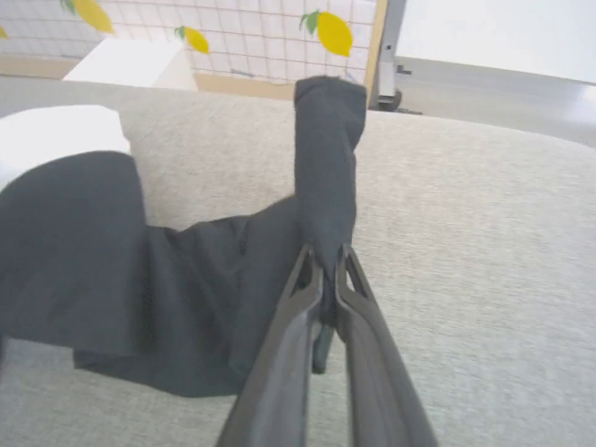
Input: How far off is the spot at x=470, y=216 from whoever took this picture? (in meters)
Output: 0.214 m
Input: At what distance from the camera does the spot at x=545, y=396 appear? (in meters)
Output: 0.153 m
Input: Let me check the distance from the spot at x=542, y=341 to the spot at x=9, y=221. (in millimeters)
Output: 291 mm
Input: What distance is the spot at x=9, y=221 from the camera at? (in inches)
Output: 5.8 in
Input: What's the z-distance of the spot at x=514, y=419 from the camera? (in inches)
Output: 5.8 in
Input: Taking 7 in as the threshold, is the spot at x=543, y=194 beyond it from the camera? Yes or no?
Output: yes
